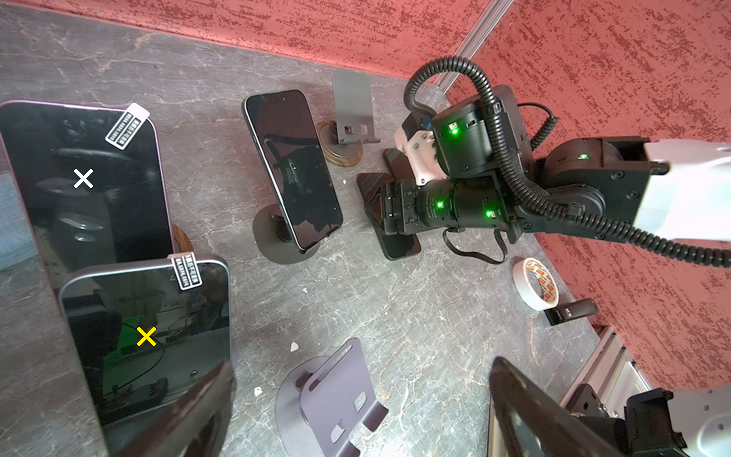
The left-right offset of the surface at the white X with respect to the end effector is 18.1cm left.
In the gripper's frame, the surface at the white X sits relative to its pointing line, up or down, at 3.9cm up.
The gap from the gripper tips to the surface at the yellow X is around 13.2cm.
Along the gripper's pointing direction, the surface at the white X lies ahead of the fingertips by 10.5cm.
